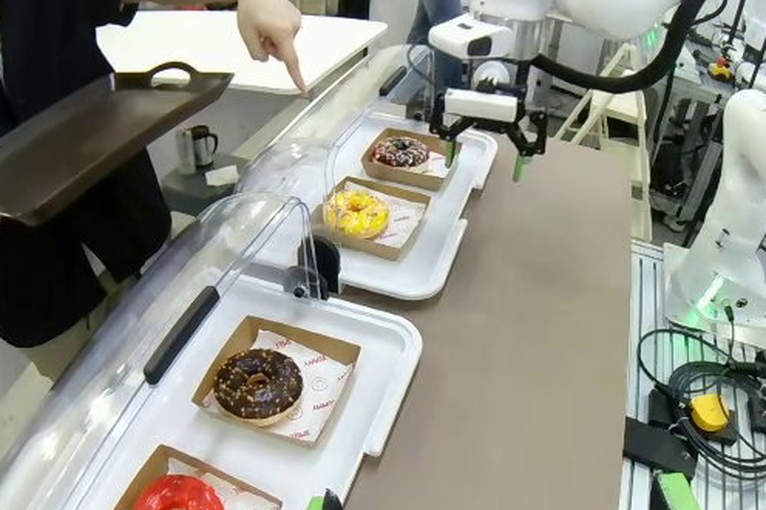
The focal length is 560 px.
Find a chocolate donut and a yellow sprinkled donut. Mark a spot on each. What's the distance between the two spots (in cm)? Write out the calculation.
Chocolate donut: pixel (258, 384), depth ≈ 55.6 cm
Yellow sprinkled donut: pixel (354, 214), depth ≈ 75.7 cm
Gap in the image plane ≈ 22.6 cm
Depth gap = 75.7 − 55.6 = 20.1 cm
Straight-line distance = √(gap in the image plane² + depth gap²) = √(22.6² + 20.1²) = 30.2 cm
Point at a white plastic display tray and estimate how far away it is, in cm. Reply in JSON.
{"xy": [292, 473], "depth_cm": 51.9}
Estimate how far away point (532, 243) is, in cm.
81.3
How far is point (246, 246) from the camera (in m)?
0.46
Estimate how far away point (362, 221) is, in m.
0.76
